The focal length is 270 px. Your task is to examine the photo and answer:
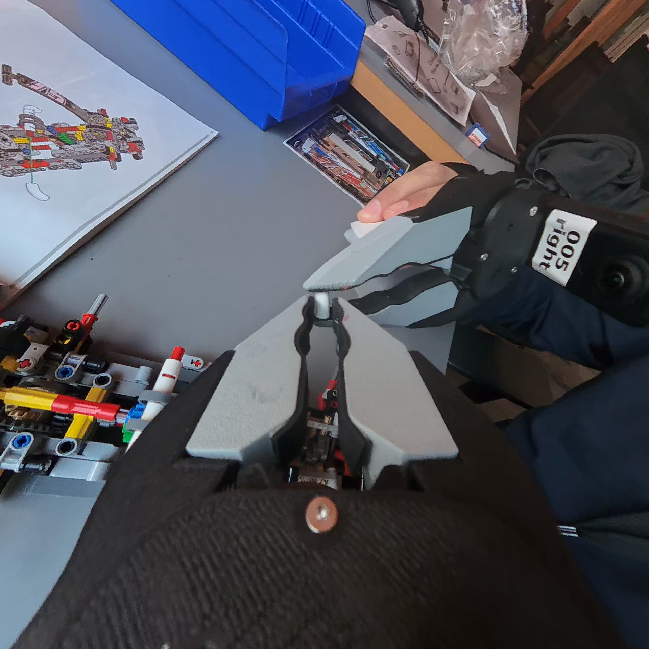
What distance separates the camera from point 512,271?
19.0 cm

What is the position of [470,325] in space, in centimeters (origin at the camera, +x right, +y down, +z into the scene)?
(22.0, 0.2, 41.1)

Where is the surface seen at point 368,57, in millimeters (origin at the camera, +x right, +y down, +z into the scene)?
(69, -412, 421)

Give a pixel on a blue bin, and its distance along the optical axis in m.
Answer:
(263, 52), 0.272 m

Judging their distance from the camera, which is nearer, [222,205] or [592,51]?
[222,205]

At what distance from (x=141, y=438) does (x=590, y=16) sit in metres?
6.676

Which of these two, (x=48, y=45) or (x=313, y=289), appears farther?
(x=48, y=45)

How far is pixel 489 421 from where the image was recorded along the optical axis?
0.071 m

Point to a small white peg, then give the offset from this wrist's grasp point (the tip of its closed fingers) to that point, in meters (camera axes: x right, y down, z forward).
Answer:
(321,304), offset (-0.001, 0.005, -0.013)

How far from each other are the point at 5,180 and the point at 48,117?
0.076 m

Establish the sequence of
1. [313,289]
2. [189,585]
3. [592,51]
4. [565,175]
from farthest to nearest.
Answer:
[592,51] > [565,175] > [313,289] > [189,585]

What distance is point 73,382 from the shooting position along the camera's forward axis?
5.61 inches

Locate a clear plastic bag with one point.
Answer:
[481,38]

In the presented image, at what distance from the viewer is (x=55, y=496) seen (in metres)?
0.136

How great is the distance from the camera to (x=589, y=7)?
12.244 feet

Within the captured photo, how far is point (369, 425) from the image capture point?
7.0 centimetres

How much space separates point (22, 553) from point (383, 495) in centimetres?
18.1

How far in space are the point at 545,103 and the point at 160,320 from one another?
3.456 metres

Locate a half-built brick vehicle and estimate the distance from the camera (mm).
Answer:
(52, 397), 120 mm

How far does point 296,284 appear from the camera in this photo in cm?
26.1

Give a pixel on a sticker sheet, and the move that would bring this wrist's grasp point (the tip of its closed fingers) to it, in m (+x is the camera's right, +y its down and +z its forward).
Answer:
[347,154], offset (0.035, -0.238, 0.253)

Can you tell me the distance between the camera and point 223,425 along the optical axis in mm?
70

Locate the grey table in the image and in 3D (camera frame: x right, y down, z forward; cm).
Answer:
[217,246], at (-9.4, -6.9, 24.0)
